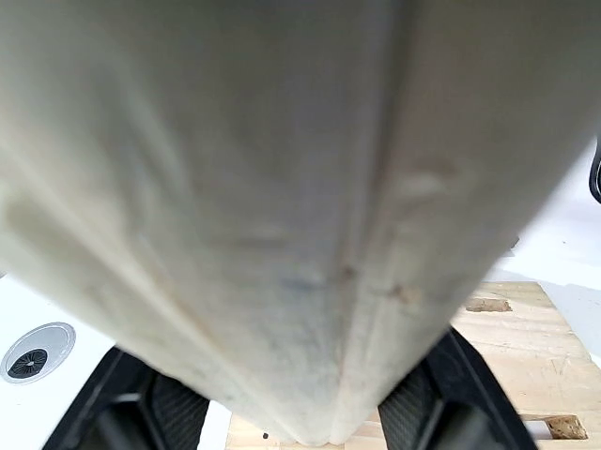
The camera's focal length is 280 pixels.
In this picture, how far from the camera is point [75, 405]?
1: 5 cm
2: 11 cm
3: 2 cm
1
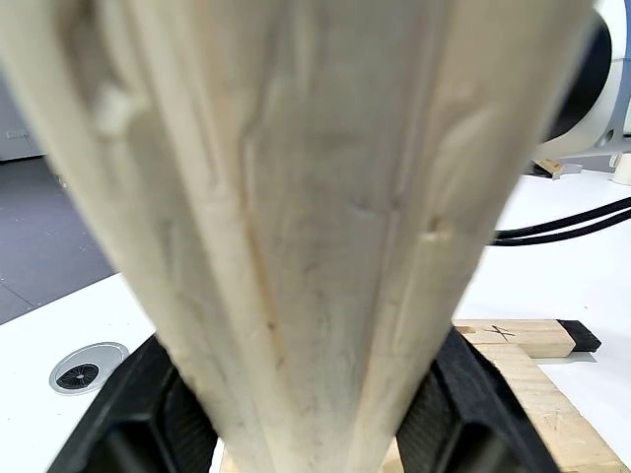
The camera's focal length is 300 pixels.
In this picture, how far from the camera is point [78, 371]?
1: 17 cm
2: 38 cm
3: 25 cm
3
